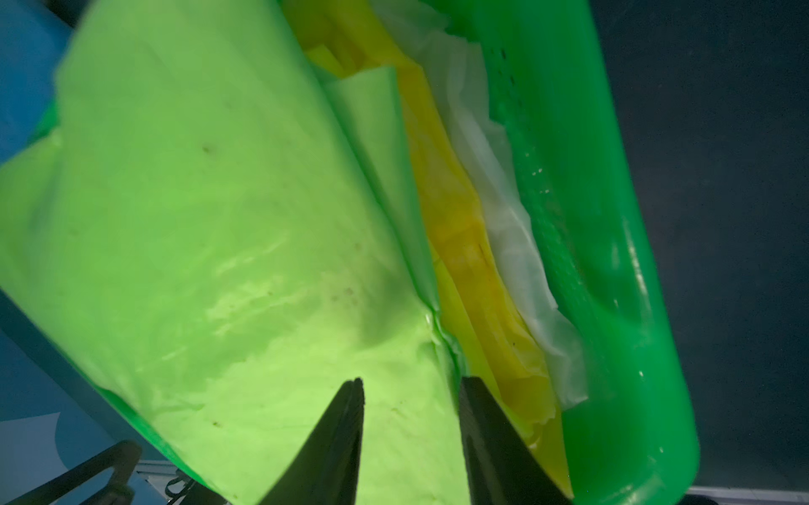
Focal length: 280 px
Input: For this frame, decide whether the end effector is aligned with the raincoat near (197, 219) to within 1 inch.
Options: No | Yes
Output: No
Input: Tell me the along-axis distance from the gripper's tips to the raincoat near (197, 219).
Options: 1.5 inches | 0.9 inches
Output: 0.9 inches
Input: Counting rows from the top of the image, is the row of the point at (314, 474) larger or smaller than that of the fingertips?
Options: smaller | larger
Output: larger
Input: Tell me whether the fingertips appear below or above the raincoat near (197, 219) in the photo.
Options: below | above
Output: below
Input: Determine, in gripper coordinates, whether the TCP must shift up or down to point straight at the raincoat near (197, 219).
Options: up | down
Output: up
